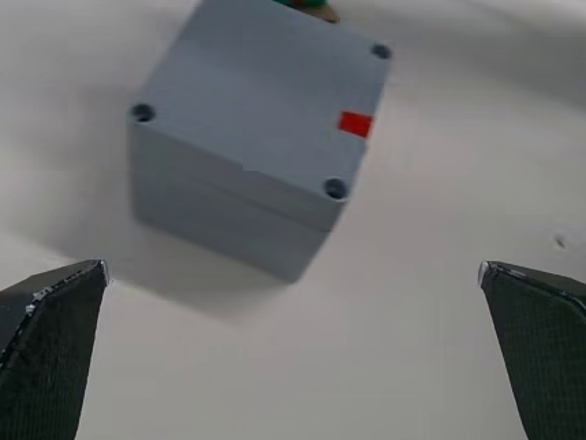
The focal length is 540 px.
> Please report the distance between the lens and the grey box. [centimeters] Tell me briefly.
It's roughly 16.0 cm from the lens.
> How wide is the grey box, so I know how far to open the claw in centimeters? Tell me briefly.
I'd estimate 7.0 cm.
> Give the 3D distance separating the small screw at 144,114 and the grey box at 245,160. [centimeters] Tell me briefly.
3.5 cm or so.
